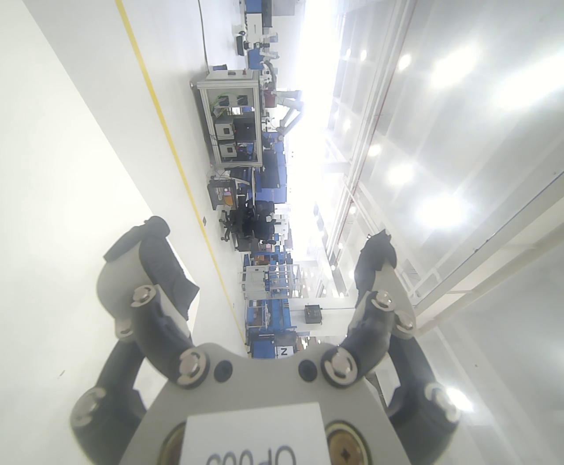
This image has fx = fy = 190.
3D dist the white label near [255, 436] to the spot at [301, 68]: 6.78 m
the spot at [193, 185] depth from viewpoint: 2.65 m
the spot at [301, 68] depth (from camera): 5.19 m
